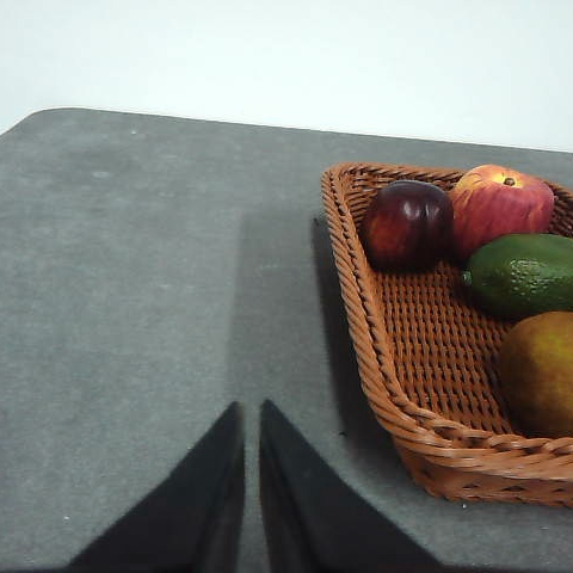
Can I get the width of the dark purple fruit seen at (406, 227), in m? approx. 0.061 m
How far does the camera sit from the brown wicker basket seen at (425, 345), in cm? approx. 32.4 cm
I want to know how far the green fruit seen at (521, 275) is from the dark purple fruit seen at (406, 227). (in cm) approx. 7.6 cm
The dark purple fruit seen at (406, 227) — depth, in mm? approx. 363 mm
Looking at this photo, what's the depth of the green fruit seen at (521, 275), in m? approx. 0.326 m
